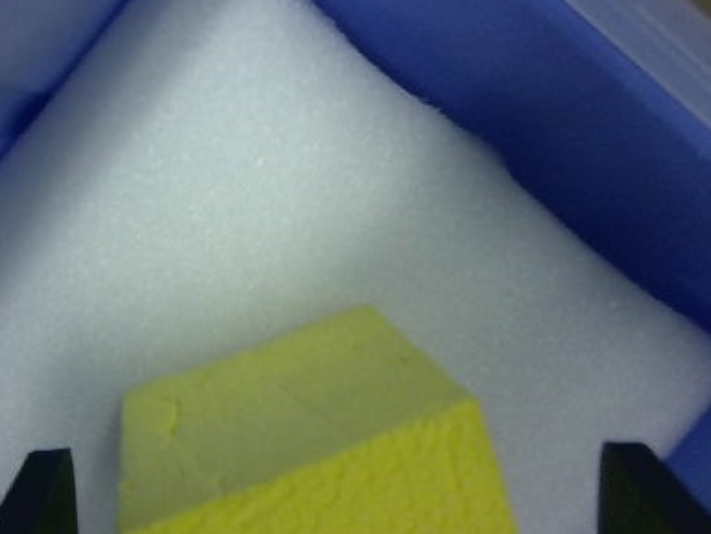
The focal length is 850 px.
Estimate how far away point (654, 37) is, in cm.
16.1
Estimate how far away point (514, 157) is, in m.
0.196
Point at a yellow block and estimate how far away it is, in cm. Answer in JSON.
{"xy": [318, 462], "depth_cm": 13.0}
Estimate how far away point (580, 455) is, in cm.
20.1
